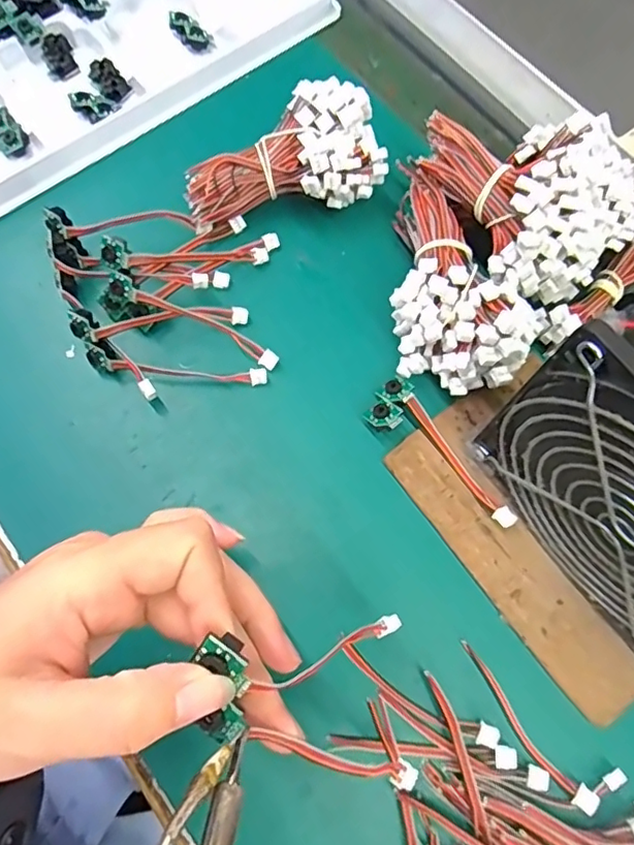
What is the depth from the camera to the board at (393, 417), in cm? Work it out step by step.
Opposite edges: (371, 407), (518, 519)
True span parallel to the image plane ~ 8.6 cm
Apparent span = sqrt((518 - 371)**2 + (519 - 407)**2) = 185 px
Focal length ~ 580 px
Distance from the camera = focal length * true span / apparent span = 580 * 8.6 / 185 = 27.0 cm
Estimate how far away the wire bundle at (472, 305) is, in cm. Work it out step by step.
Opposite edges: (404, 195), (529, 354)
True span parallel to the image plane ~ 10.0 cm
Apparent span = sqrt((529 - 404)**2 + (354 - 195)**2) = 202 px
Distance from the camera = focal length * true span / apparent span = 580 * 10.0 / 202 = 28.7 cm
